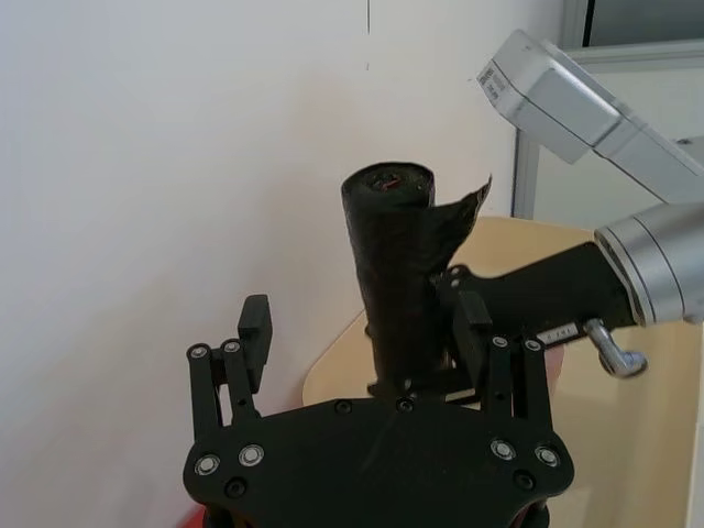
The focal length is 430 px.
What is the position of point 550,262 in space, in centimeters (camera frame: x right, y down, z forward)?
(11.1, -0.2, 24.0)

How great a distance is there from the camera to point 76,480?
0.660 ft

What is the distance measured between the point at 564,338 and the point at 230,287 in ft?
0.628

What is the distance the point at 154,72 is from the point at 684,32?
93.9cm

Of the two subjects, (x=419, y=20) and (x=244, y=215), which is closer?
(x=244, y=215)

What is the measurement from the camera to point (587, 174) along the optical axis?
28.78 inches

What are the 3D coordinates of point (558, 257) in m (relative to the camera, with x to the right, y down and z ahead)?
(0.116, -0.004, 0.241)

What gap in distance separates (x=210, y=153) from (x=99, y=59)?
6.5 centimetres

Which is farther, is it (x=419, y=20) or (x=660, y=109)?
(x=660, y=109)

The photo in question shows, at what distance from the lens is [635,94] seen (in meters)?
0.650

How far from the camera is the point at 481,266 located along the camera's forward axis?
1.812 feet

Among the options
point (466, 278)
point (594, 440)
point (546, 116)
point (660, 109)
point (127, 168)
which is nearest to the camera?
point (546, 116)

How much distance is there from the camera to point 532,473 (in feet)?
0.318

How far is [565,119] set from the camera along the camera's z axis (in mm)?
161

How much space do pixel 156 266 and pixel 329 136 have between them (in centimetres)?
15.4

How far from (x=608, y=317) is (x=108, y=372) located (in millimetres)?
252

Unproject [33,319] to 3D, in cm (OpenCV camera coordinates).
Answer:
(-12.7, 2.2, 17.1)

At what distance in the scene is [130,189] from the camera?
19.4 centimetres

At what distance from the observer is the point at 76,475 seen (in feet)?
0.659

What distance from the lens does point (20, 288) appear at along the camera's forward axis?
0.543 ft

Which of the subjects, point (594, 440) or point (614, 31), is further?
point (614, 31)

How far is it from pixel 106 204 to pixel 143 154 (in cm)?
2.8

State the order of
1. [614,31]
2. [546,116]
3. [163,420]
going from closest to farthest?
[546,116] < [163,420] < [614,31]
